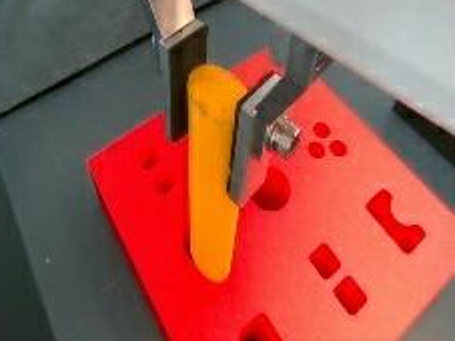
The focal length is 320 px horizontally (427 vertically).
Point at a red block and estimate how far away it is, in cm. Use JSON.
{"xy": [341, 247], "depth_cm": 23.8}
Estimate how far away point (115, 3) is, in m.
0.395
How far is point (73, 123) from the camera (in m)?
0.362
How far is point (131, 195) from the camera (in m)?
0.259
